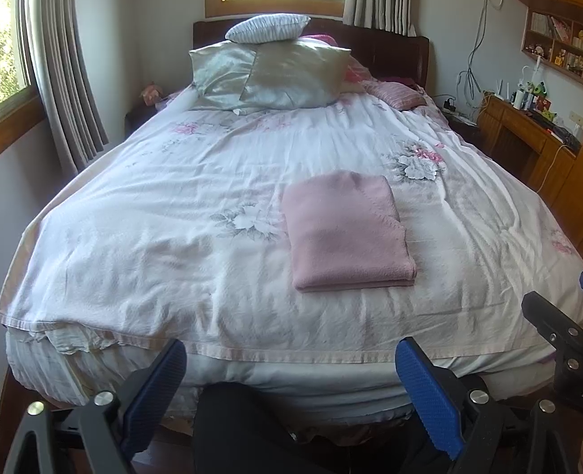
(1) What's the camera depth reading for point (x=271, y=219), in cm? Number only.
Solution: 56.1
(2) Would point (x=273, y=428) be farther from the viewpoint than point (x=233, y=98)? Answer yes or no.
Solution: No.
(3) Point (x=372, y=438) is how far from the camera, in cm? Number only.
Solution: 62.3
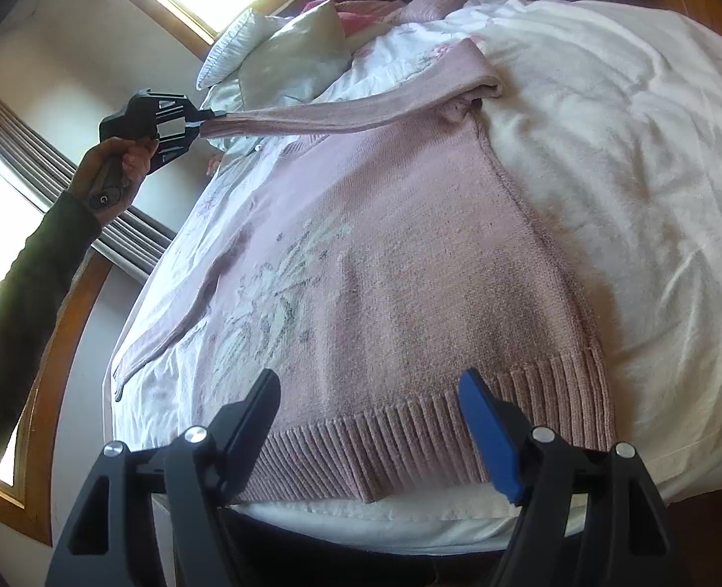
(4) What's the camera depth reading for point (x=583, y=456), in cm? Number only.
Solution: 6.0
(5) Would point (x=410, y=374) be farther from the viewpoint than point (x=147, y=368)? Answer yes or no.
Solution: No.
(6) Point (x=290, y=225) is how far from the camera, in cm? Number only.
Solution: 40.3
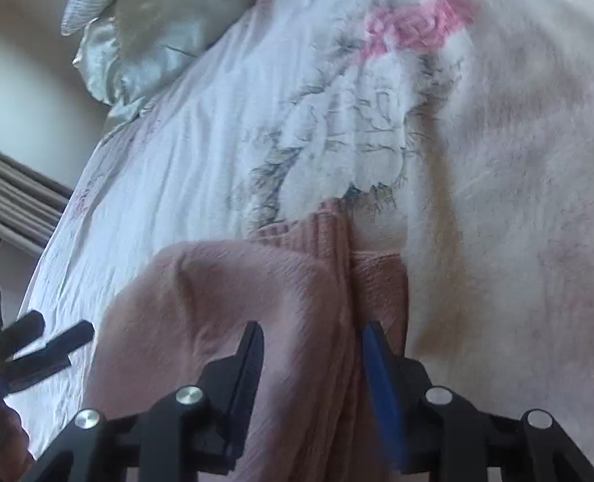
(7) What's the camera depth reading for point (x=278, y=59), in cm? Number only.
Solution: 35.1
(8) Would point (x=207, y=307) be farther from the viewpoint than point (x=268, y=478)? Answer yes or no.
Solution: Yes.
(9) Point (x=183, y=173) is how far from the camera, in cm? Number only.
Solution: 38.7
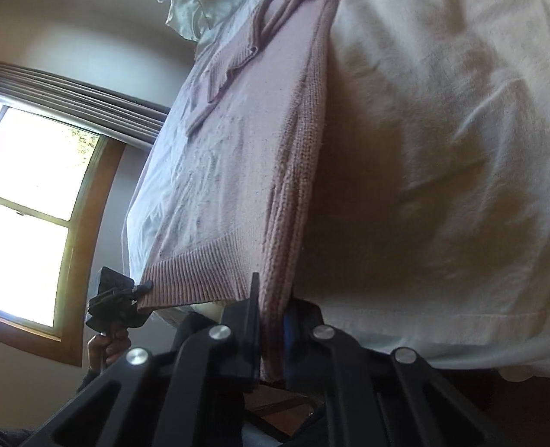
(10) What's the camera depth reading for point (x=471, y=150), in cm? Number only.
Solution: 10.8
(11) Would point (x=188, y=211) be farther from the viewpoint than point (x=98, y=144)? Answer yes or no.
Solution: No.
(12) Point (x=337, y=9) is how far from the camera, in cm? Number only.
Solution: 19.8
